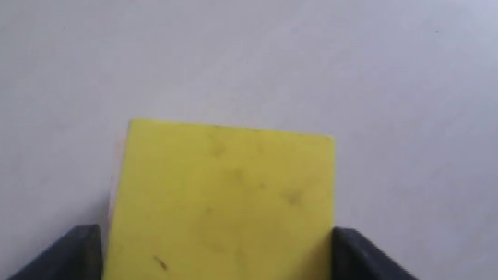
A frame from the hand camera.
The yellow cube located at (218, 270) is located 6 millimetres from the end effector's fingertips.
